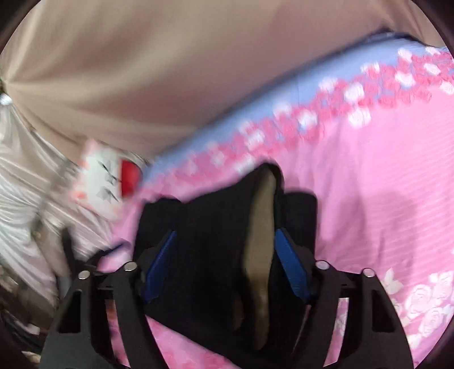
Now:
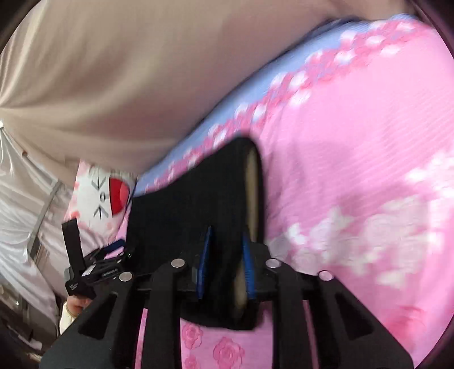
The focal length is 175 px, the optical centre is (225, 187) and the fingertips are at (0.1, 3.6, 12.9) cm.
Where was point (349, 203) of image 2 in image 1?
[403, 268]
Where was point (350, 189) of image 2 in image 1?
[406, 253]
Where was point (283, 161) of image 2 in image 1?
[339, 198]
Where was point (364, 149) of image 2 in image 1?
[427, 210]
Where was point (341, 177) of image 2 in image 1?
[401, 238]
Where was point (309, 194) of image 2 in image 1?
[368, 250]
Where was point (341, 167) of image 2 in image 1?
[402, 225]
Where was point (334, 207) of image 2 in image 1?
[389, 270]
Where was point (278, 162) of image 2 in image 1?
[333, 198]
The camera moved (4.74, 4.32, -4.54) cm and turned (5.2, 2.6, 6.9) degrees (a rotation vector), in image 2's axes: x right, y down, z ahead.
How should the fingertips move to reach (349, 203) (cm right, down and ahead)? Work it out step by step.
Match in image 1: (403, 268)
Lens distortion: too large to triangulate
Depth ≈ 12.0 cm
Right of the camera ≈ 10.5 cm
Down from the camera ≈ 1.3 cm
From the fingertips = (right, down, depth) − fingertips = (10.5, 1.3, 12.0) − (0.1, 3.6, 12.9) = (10.4, -2.3, -0.9) cm
Between the fingers? no
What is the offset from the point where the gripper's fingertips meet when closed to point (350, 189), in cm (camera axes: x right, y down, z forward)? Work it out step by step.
Match in image 1: (406, 253)
Lens distortion: too large to triangulate
Depth ≈ 12.4 cm
Right of the camera ≈ 10.9 cm
Down from the camera ≈ 0.2 cm
From the fingertips = (right, down, depth) − fingertips = (10.9, 0.2, 12.4) − (0.1, 3.6, 12.9) = (10.8, -3.4, -0.5) cm
Between the fingers? no
